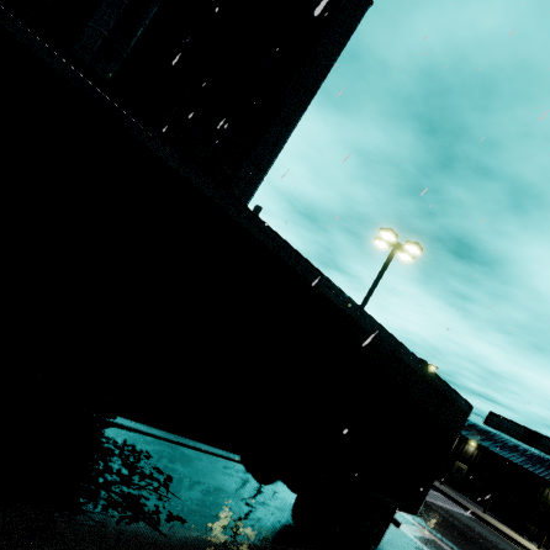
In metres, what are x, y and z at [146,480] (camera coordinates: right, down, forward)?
(-2.00, 3.20, 5.77)

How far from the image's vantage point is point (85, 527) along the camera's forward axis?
402 cm

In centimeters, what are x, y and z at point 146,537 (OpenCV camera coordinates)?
(-155, 317, 442)

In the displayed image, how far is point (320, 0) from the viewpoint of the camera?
14.1 meters

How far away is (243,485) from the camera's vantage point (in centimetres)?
783

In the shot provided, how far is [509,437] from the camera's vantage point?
156 ft

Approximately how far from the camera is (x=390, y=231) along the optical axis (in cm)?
1793

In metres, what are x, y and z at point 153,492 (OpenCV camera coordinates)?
(-1.81, 3.26, 5.53)

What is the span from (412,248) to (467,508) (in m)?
22.3

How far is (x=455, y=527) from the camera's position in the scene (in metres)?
17.9

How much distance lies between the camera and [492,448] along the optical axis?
1621 inches

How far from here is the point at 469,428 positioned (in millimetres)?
45757

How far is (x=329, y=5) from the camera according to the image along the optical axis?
47.2 ft

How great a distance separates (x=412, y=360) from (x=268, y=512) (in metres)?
4.02

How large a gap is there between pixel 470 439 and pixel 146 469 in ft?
150
